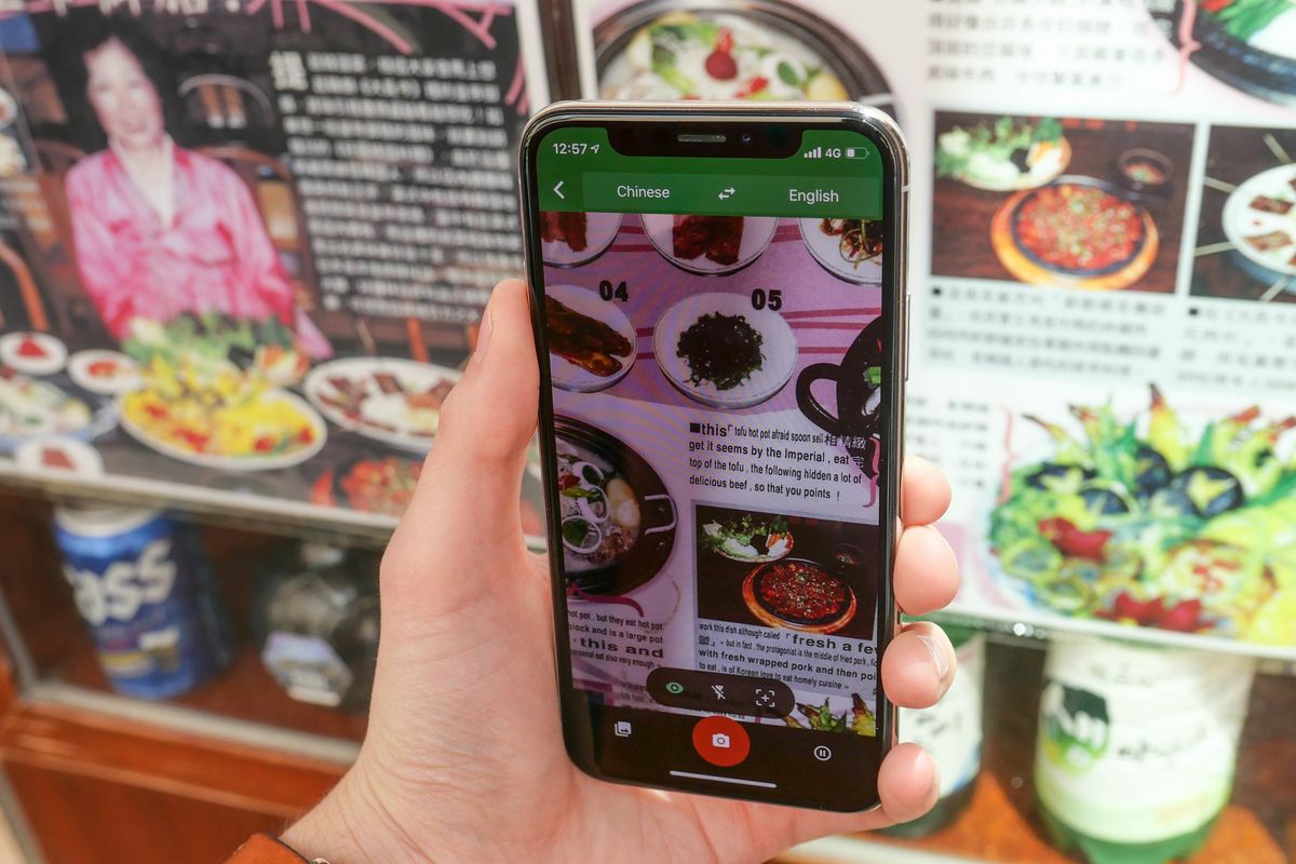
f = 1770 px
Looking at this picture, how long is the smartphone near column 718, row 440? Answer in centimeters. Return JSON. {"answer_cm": 14.2}
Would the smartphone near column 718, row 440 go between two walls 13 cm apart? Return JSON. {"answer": true}
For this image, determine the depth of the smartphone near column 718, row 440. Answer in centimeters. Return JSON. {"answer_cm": 36.1}
